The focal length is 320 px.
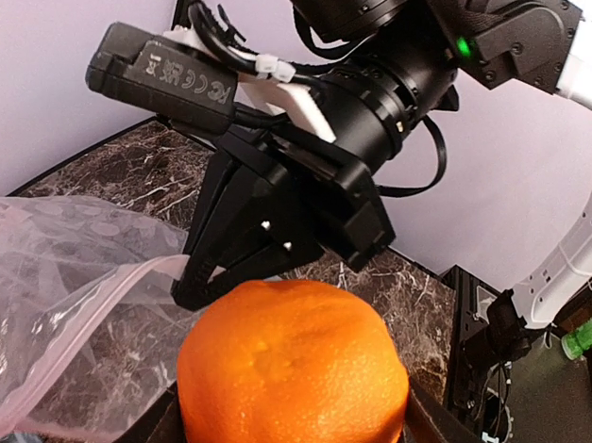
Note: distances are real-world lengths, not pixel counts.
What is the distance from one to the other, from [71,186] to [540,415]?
894 millimetres

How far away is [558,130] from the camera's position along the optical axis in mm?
410

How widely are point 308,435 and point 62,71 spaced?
0.562m

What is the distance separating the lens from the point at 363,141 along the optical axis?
0.482 feet

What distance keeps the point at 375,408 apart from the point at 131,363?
313 millimetres

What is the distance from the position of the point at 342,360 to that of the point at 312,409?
0.014 meters

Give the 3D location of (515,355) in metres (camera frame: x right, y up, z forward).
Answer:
(0.306, -0.185, 0.351)

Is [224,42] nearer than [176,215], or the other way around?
[224,42]

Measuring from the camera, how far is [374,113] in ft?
0.477

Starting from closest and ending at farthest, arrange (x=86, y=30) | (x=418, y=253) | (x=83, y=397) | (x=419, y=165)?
1. (x=83, y=397)
2. (x=86, y=30)
3. (x=419, y=165)
4. (x=418, y=253)

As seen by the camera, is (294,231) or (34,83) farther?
(34,83)

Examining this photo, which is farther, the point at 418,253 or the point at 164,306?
the point at 418,253

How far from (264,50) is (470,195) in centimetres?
46.5

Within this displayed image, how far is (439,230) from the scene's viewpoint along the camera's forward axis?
60.0 cm

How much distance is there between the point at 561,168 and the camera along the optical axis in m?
0.436

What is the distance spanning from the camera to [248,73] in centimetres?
9.8

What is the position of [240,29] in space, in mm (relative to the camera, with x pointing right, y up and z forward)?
(-104, 365, 535)

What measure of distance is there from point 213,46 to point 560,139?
586 millimetres

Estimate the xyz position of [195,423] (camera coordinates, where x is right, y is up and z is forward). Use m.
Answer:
(-0.026, -0.054, 0.072)

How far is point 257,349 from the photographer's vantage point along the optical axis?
77 mm

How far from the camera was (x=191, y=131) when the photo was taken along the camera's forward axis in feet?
0.352

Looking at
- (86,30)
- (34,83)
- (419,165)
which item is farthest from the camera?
(419,165)

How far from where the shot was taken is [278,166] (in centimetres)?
13.0
